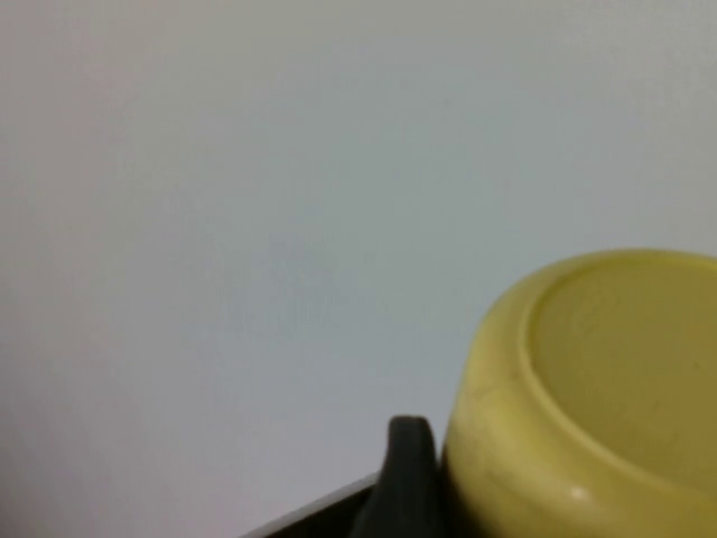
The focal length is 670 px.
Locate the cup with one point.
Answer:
(611, 392)

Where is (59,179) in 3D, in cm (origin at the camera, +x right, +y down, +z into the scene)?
(-26.5, -9.0, 62.4)

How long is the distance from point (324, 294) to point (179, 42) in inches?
9.10

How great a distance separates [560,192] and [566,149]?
0.030 meters

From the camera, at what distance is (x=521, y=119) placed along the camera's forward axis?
47.3 centimetres

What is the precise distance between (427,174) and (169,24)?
0.235 m

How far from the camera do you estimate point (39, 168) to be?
2.063 feet

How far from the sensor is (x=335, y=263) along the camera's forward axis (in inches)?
21.79

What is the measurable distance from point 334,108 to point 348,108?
0.012 meters

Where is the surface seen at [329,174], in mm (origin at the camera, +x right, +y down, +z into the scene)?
(-16, -81, 528)

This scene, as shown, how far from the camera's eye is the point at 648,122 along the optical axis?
45.5cm

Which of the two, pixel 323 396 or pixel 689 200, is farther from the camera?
pixel 323 396

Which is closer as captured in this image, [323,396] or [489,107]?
[489,107]

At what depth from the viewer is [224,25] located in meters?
0.519

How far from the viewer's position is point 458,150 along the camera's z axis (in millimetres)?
491

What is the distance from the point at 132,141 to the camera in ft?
1.911

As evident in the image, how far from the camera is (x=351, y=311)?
0.564 metres
